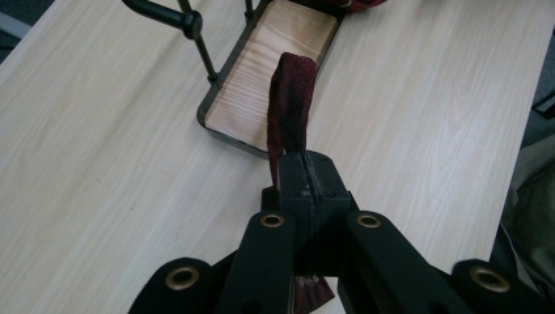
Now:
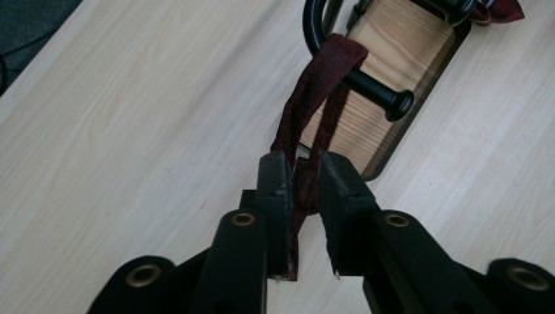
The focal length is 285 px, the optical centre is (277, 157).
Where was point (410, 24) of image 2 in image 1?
[299, 20]
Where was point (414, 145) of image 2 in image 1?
[321, 119]
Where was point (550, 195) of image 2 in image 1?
[448, 141]
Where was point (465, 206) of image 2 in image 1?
[376, 163]
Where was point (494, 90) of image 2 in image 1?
[382, 62]
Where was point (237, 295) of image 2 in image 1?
on the gripper
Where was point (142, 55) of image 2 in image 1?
[69, 84]
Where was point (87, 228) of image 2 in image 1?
[19, 249]
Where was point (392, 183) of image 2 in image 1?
hidden
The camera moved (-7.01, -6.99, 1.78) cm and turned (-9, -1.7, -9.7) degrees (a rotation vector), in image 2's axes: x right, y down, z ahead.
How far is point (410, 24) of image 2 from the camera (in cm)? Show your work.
Same point in image 1: (299, 20)
Lens distortion: small
Without the rotation = (299, 20) rotated by (9, 1.7, 9.7) degrees = (339, -33)
Disparity in x = 339 - 410 = -71 px
Pixels from centre = 339 - 277 = 62 px
Depth = (focal length * move right - pixels from centre * move ahead) / disparity = (285 * (-7.01) - 62 * 1.78) / (-71) = (-1997.85 - 110.36) / (-71) = -2108.21 / (-71) = 29.7 cm
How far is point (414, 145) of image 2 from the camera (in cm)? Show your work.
Same point in image 1: (321, 119)
Lens distortion: small
Without the rotation = (321, 119) rotated by (9, 1.7, 9.7) degrees = (341, 81)
Disparity in x = 341 - 414 = -73 px
Pixels from centre = 341 - 277 = 64 px
Depth = (focal length * move right - pixels from centre * move ahead) / disparity = (285 * (-7.01) - 64 * 1.78) / (-73) = (-1997.85 - 113.92) / (-73) = -2111.77 / (-73) = 28.9 cm
